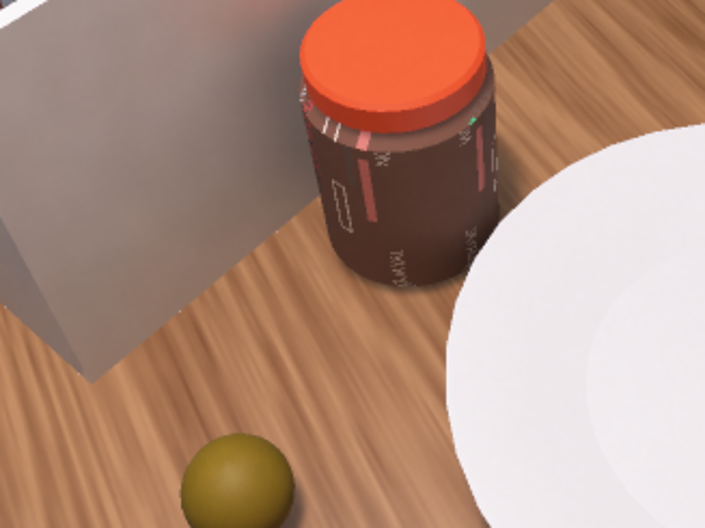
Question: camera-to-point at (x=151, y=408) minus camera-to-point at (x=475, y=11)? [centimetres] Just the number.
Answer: -7.5

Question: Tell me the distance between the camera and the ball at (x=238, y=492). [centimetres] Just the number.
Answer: 39.1

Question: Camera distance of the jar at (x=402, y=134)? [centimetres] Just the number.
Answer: 40.7

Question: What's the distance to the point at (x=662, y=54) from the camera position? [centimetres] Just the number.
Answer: 55.1

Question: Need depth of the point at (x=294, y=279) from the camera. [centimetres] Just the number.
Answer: 49.1

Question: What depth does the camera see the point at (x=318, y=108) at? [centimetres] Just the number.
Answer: 42.1

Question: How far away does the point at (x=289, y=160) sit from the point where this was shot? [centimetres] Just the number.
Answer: 48.9

